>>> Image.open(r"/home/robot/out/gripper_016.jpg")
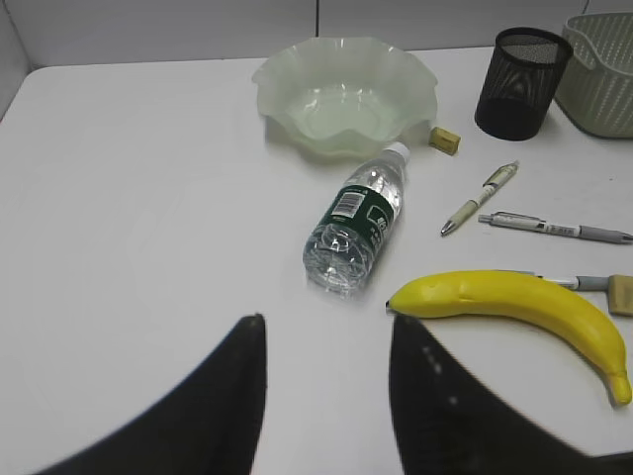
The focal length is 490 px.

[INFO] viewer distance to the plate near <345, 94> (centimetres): 63.6
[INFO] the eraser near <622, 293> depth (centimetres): 41.2
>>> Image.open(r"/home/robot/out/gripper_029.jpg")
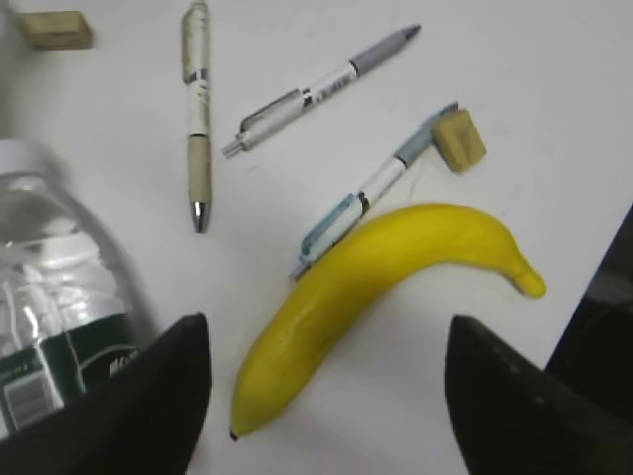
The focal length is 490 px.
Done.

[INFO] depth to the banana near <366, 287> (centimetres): 24.7
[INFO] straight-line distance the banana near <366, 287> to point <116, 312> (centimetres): 12.0
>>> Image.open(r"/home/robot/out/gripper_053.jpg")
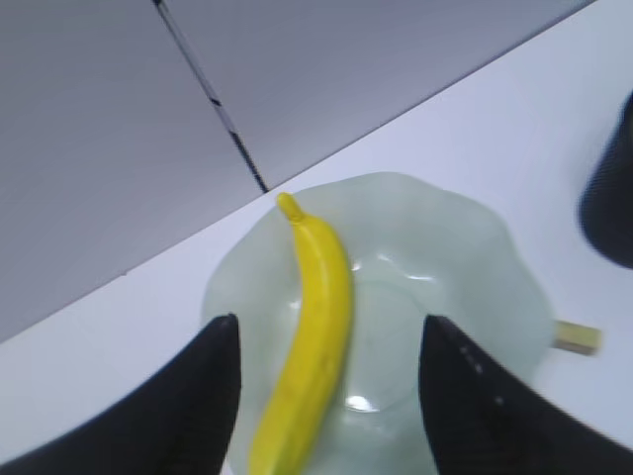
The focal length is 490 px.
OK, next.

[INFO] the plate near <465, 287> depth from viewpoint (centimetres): 33.3
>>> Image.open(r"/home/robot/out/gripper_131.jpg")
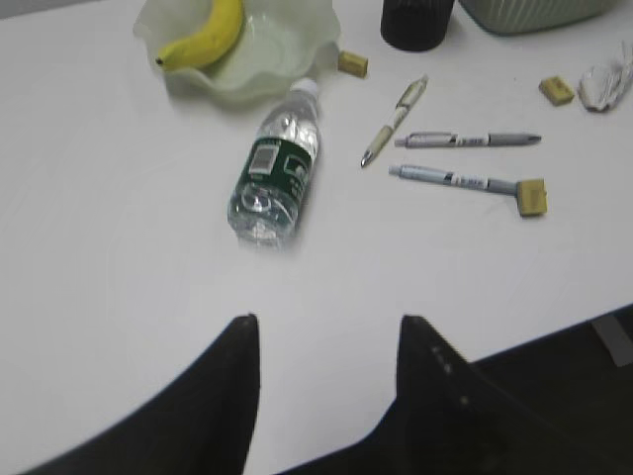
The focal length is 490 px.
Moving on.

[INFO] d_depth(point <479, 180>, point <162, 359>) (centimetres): 8.1
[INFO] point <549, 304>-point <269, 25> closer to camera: point <549, 304>
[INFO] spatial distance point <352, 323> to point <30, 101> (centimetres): 42.1
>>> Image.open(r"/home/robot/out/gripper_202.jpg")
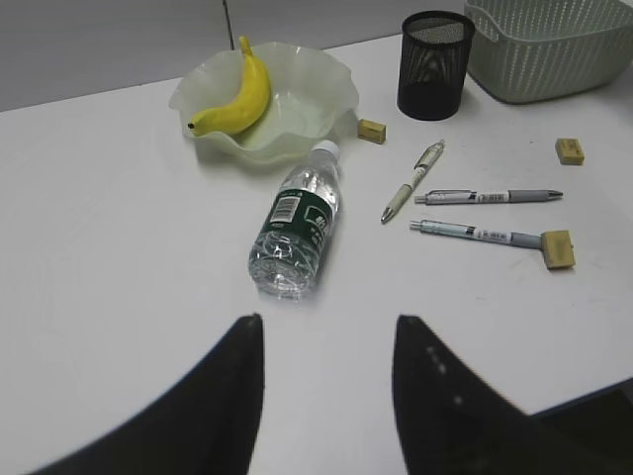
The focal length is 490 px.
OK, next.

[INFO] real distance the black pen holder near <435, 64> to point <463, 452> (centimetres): 53.2
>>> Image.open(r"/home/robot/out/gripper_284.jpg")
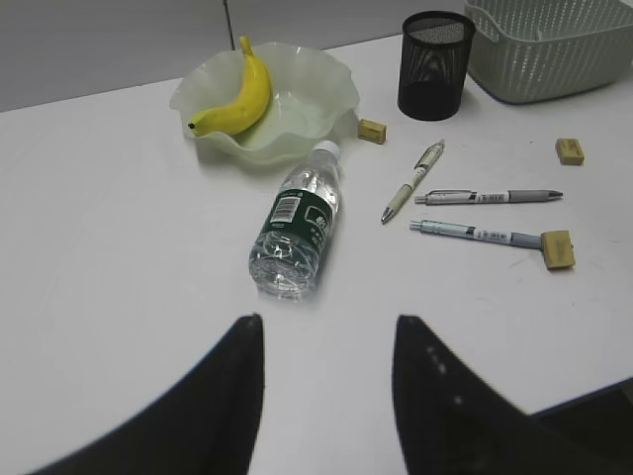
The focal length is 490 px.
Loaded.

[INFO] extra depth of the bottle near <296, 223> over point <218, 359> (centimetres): 32.3
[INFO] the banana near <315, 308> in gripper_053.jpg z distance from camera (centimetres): 32.7
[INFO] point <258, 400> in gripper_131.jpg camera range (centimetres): 11.8
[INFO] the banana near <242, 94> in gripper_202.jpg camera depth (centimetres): 59.4
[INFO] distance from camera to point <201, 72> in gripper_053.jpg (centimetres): 30.0
